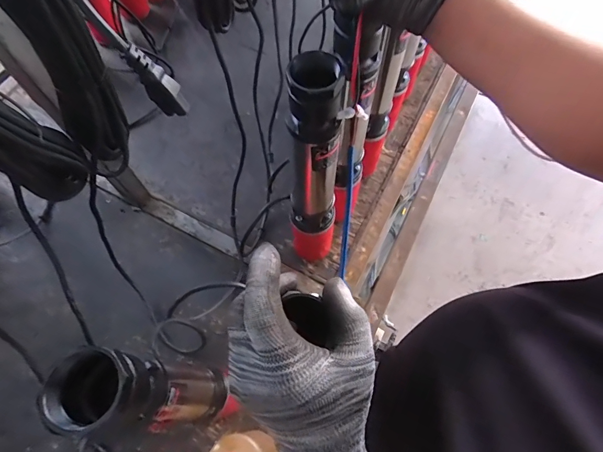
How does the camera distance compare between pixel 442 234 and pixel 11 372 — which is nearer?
pixel 11 372

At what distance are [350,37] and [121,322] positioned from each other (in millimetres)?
625

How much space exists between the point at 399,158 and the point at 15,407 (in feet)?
2.869

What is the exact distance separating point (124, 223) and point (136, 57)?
578 millimetres

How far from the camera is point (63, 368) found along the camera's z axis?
0.809 ft

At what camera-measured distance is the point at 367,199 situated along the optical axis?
2.649 feet

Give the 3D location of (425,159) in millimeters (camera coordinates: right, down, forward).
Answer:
(607, -326, 1832)

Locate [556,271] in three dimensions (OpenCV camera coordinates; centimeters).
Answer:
(106.8, 19.0, 157.3)

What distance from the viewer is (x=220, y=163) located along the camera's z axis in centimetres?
84.3

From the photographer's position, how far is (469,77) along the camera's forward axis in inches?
15.30

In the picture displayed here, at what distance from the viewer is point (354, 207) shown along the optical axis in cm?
79.1

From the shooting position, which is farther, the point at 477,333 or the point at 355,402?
the point at 477,333

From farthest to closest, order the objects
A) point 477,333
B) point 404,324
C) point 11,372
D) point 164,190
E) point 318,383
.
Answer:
point 404,324 > point 164,190 > point 11,372 > point 477,333 > point 318,383

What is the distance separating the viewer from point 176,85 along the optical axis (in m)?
0.295

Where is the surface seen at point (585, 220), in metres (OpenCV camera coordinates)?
(1.222, -0.024, 1.613)

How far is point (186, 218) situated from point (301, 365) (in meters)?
0.613

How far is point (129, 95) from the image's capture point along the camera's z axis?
91.8cm

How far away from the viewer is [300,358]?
0.231 metres

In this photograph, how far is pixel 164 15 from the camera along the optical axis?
3.444 feet

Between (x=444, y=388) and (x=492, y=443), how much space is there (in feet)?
0.247

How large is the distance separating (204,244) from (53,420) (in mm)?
538

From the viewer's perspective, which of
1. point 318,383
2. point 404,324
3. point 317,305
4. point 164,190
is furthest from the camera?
point 404,324

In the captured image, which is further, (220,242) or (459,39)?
(220,242)
